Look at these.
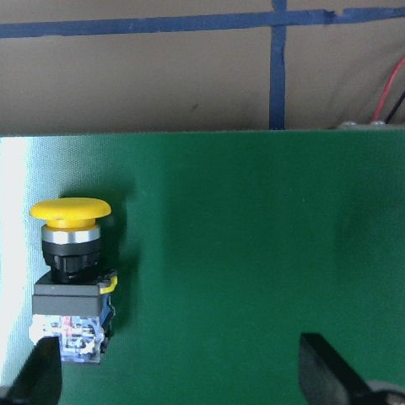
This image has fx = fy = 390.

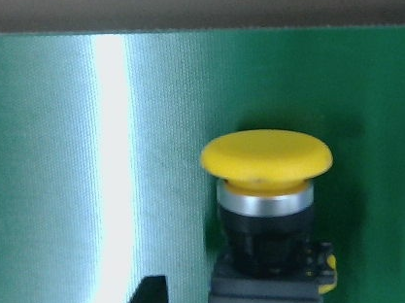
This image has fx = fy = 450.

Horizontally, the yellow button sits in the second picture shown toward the right.
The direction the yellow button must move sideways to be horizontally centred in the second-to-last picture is right.
